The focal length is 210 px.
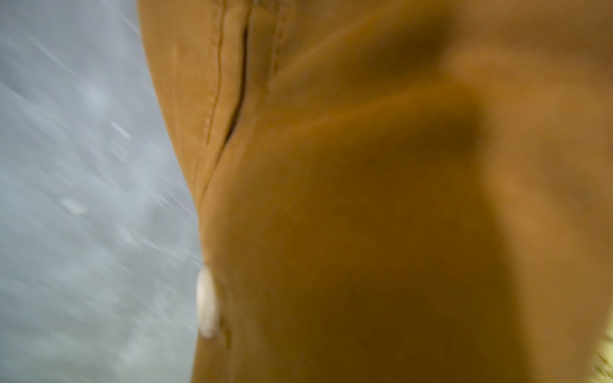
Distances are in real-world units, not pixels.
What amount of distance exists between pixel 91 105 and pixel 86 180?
0.030 meters

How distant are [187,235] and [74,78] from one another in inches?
3.20

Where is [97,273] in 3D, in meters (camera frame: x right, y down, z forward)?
(-0.106, 0.037, 0.106)

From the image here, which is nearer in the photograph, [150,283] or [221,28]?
[221,28]

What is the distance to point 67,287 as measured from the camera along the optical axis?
100 millimetres

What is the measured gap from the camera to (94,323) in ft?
0.364

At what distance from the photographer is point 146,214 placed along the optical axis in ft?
0.368

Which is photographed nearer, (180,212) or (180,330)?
(180,212)

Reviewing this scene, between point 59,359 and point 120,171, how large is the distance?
9.3 centimetres

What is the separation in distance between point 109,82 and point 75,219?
58 millimetres

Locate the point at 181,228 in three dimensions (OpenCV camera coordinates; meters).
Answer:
(-0.076, 0.020, 0.125)

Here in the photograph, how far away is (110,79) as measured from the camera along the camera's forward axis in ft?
0.295

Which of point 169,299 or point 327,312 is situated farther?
point 169,299

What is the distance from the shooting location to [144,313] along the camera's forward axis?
126mm

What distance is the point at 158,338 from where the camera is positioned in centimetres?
13.6

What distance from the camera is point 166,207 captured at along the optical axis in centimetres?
11.7

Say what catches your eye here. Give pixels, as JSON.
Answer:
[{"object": "pale button", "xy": [206, 301]}]

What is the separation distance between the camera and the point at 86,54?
8.4 cm
